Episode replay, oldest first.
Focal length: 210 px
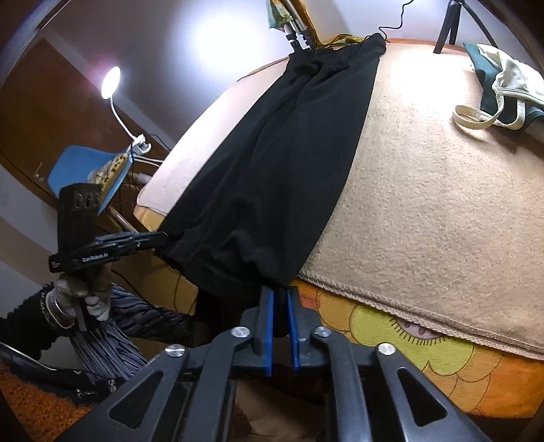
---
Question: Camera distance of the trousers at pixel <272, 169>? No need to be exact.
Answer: About 169 millimetres.

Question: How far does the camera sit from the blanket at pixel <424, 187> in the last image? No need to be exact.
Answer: About 114 millimetres.

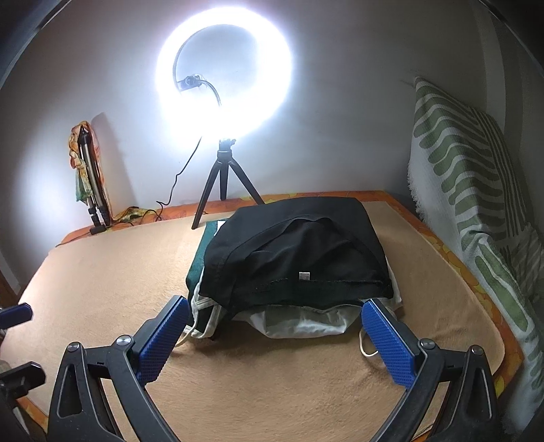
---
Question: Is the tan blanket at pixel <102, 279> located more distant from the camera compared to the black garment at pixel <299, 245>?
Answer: yes

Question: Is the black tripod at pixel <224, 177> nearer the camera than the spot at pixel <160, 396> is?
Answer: no

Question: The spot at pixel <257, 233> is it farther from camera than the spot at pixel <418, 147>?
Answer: no

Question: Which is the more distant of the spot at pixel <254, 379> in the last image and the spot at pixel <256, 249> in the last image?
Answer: It's the spot at pixel <256, 249> in the last image.

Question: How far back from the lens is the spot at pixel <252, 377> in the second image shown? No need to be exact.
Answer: The camera is 200 millimetres from the spot at pixel <252, 377> in the second image shown.

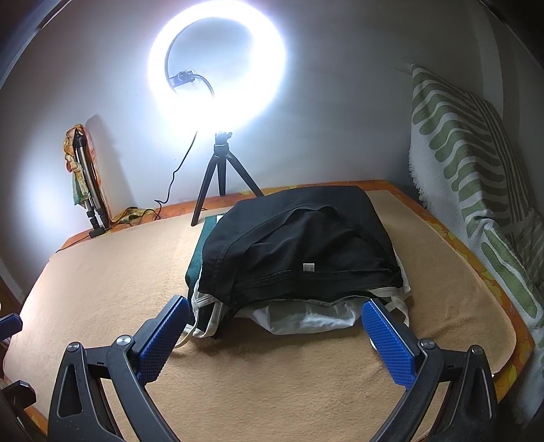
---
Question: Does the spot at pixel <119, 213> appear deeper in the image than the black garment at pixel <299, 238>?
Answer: yes

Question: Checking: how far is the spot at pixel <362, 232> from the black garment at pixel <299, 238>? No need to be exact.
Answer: I'd say 87 millimetres.

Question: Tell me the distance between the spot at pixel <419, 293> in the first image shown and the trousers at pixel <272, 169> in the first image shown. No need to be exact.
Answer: approx 142 millimetres

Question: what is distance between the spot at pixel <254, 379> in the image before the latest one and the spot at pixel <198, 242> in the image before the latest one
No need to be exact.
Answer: My estimate is 304 millimetres.

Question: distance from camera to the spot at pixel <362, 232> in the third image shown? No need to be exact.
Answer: I'd estimate 258 millimetres.

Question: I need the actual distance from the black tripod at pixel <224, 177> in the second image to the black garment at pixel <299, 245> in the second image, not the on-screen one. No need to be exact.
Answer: Roughly 354 millimetres.

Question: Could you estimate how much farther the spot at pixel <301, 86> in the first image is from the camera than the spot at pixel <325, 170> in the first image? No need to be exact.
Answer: By about 93 millimetres.

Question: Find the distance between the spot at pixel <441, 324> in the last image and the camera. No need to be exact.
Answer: It's 199 millimetres away.

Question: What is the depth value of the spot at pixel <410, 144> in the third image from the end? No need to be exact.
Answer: Somewhere near 132 millimetres.

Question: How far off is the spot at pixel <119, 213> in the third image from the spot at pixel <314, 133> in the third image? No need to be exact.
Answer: approx 649 millimetres

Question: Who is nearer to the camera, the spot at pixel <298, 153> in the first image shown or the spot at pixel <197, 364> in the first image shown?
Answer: The nearer one is the spot at pixel <197, 364> in the first image shown.

